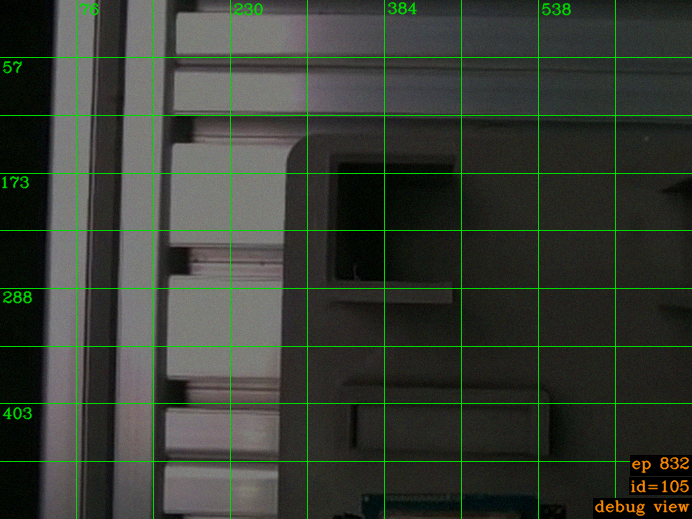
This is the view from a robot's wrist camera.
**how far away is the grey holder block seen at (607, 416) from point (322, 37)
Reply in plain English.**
Roughly 0.140 m in a straight line.

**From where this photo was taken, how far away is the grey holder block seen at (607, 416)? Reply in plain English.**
It's roughly 0.198 m from the lens.

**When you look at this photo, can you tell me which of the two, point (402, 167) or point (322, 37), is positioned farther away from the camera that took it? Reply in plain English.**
point (322, 37)

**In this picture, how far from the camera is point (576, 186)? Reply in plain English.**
0.201 m, roughly.

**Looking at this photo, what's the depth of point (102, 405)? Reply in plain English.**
It's 0.225 m away.

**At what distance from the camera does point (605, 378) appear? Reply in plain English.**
About 0.199 m.

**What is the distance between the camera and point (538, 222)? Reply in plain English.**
0.202 m.

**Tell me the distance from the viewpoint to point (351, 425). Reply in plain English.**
The depth is 0.194 m.

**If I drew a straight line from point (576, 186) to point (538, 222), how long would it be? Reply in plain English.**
Approximately 0.015 m.

